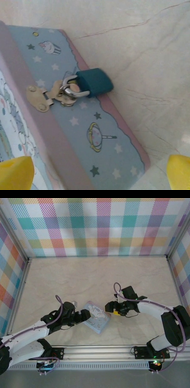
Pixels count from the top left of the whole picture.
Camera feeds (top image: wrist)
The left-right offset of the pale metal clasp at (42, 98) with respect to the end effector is 0.039 metres left.
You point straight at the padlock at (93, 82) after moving 0.004 metres left and 0.027 metres up.
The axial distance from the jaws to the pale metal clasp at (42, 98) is 0.034 metres.
